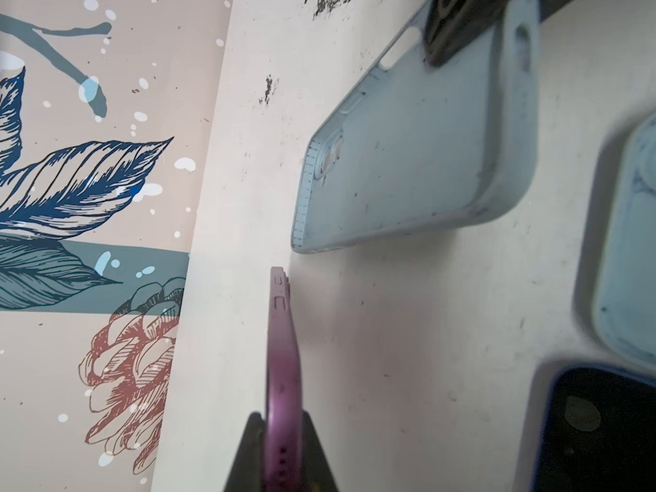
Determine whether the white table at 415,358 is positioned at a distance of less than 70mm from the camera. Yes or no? no
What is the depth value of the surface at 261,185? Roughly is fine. I'd estimate 298mm.
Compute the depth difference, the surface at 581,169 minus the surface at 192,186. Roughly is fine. My estimate is -291mm.
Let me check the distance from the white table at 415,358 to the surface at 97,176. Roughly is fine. That's roughly 394mm.
